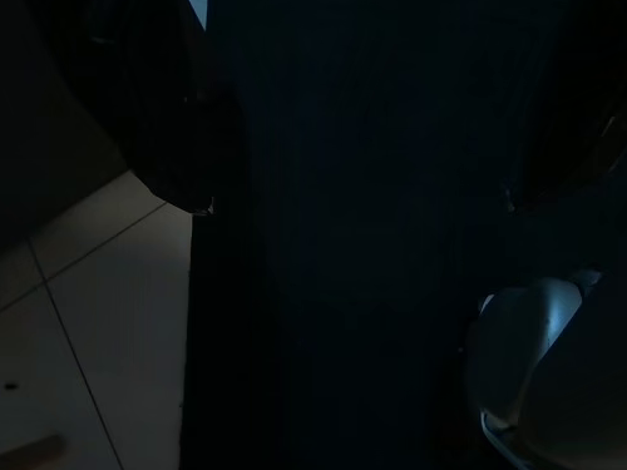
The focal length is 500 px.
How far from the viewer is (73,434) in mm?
617

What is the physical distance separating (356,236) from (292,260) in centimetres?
8.3

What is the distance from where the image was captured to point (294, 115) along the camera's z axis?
664 millimetres

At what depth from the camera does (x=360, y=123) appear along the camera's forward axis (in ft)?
2.119

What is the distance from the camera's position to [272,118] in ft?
2.194

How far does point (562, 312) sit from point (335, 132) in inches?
18.05

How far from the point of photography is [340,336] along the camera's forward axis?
1.864 ft

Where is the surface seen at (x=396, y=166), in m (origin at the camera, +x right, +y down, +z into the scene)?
(0.103, -0.084, 0.619)

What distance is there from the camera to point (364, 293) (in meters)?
0.577

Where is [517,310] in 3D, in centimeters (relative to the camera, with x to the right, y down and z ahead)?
(11.3, 4.2, 27.2)

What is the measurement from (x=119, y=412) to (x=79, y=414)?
6.0cm

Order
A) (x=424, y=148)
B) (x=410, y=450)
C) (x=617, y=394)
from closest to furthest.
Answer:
1. (x=617, y=394)
2. (x=410, y=450)
3. (x=424, y=148)

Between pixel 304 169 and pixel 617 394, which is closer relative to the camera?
pixel 617 394

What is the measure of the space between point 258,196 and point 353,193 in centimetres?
12.0

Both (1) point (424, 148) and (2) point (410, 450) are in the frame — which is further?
(1) point (424, 148)

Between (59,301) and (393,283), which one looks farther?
(59,301)

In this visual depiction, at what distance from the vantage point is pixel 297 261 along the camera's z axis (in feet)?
1.985

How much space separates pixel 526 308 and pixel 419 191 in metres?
0.355

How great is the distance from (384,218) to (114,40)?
543mm

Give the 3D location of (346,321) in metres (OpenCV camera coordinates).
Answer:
(0.039, 0.101, 0.572)

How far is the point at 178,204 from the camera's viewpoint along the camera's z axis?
0.359ft

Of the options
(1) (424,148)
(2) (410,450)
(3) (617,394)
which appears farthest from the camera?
(1) (424,148)

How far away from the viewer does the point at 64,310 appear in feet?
2.270
